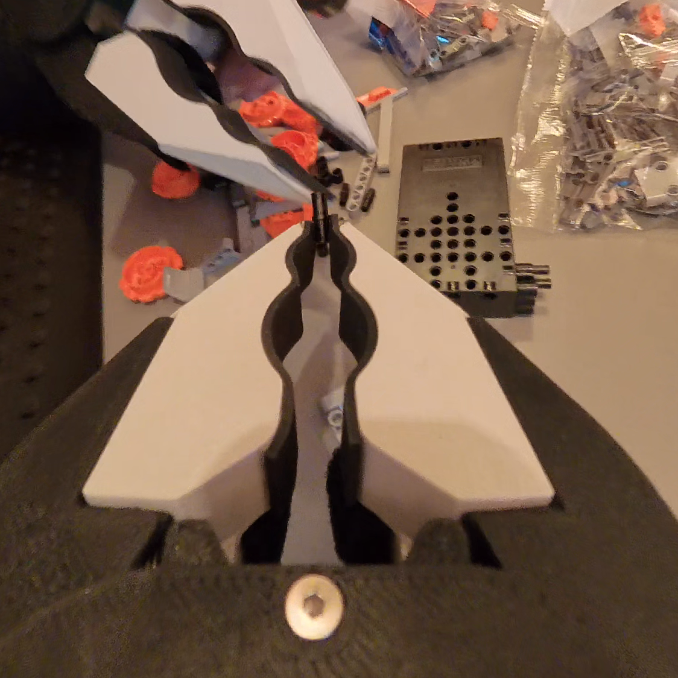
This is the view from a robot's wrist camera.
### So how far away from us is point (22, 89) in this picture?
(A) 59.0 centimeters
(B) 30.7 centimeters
B

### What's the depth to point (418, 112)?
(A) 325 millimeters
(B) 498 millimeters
A

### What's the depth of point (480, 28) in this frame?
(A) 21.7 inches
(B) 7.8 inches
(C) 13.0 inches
C

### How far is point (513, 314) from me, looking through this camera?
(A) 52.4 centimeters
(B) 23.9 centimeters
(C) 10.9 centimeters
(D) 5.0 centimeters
B

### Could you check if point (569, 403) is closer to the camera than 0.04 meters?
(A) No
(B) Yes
A

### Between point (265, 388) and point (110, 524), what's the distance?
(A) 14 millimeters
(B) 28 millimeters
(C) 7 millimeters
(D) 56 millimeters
B

